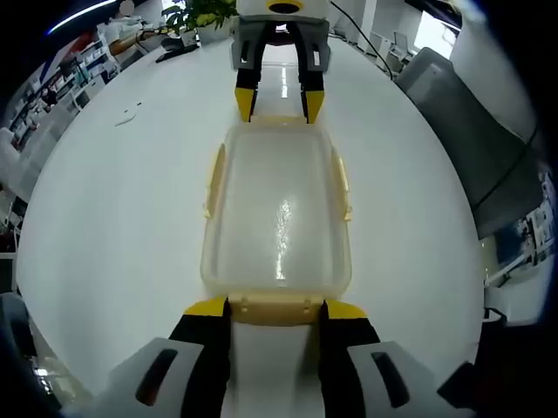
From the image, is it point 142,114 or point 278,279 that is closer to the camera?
point 278,279

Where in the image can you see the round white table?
(113, 218)

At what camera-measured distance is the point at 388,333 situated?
4.39 inches

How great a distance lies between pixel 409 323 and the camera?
0.113m

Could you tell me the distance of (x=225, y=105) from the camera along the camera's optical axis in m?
0.219

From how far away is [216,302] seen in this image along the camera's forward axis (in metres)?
0.099

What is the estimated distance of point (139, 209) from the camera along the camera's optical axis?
0.154 m

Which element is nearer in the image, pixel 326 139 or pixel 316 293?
pixel 316 293

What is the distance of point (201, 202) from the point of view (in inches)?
6.20

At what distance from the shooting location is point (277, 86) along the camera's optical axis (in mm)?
243

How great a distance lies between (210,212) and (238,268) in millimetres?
50

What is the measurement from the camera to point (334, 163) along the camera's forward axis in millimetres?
163

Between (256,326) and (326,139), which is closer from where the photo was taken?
(256,326)

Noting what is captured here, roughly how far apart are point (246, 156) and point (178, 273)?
12.5 centimetres

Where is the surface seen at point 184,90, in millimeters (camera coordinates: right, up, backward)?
(-169, 233, -251)

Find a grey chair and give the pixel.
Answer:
(471, 131)

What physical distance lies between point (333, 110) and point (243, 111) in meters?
0.132

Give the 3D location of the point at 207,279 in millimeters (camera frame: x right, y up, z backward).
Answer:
(-53, -49, -129)

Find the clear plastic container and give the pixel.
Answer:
[277, 209]

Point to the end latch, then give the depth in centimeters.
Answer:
[271, 305], 10.7 centimeters

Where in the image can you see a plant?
[197, 13]

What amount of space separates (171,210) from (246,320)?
11.7 centimetres
